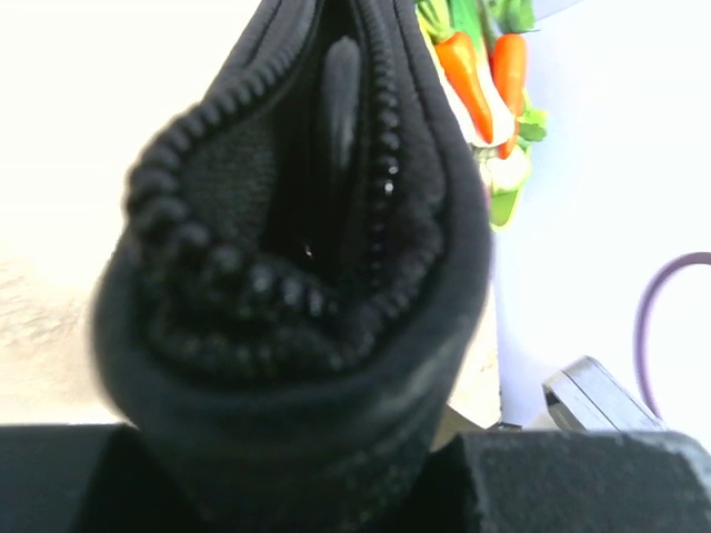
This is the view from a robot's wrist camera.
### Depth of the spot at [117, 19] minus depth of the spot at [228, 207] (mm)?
283 millimetres

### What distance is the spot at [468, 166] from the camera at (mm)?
72 millimetres

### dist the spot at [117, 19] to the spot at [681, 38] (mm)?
722 millimetres

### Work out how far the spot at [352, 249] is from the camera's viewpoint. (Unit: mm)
76 millimetres

